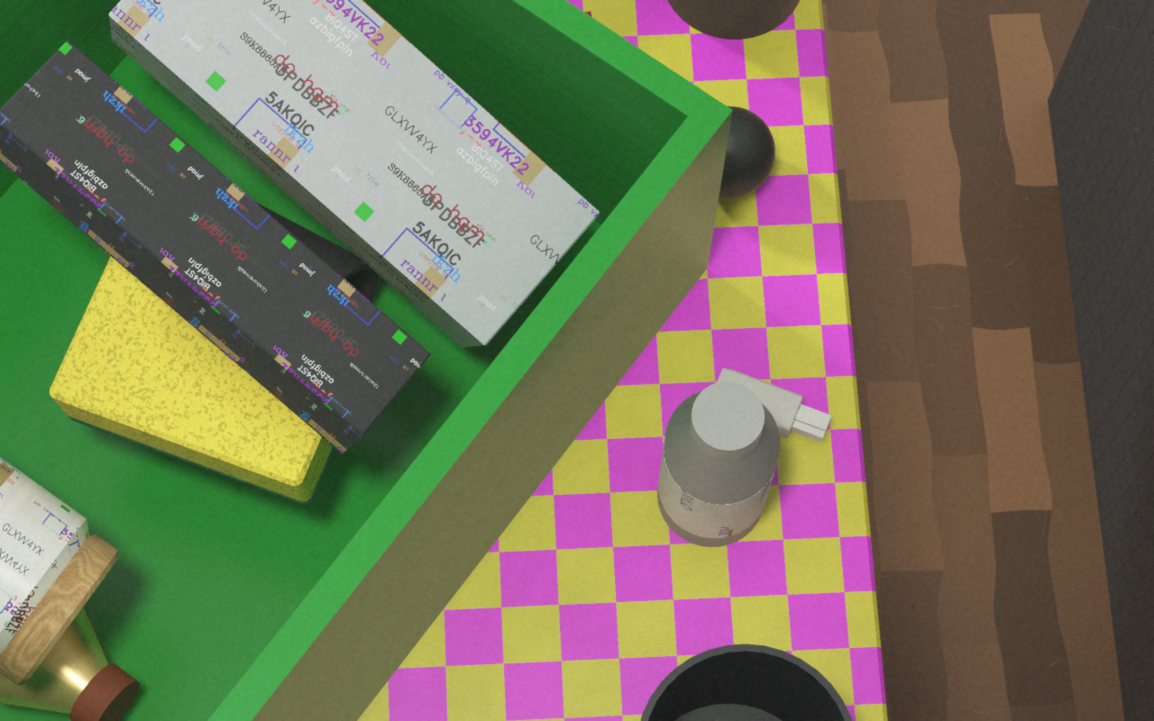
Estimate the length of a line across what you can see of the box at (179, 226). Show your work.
True size ~ 19.1 cm
Edges: (19, 88), (387, 406)
Size in pixels = sqrt((387 - 19)**2 + (406 - 88)**2) = 486 px
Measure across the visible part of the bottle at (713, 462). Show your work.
True size ~ 4.7 cm
Edges: (662, 450), (772, 477)
Size in pixels = sqrt((772 - 662)**2 + (477 - 450)**2) = 113 px
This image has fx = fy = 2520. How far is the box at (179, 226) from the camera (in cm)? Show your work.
Depth = focal length * true size / size in pixels = 2520 * 19.1 / 486 = 99.0 cm
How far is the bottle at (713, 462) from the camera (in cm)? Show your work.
Depth = focal length * true size / size in pixels = 2520 * 4.7 / 113 = 104.8 cm
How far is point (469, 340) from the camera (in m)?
1.070
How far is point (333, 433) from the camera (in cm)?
101.9
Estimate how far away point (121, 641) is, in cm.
111.0
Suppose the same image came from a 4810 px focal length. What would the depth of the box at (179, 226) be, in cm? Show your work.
Depth = focal length * true size / size in pixels = 4810 * 19.1 / 486 = 189.0 cm
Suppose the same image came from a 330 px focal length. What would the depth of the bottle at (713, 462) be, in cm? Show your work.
Depth = focal length * true size / size in pixels = 330 * 4.7 / 113 = 13.7 cm
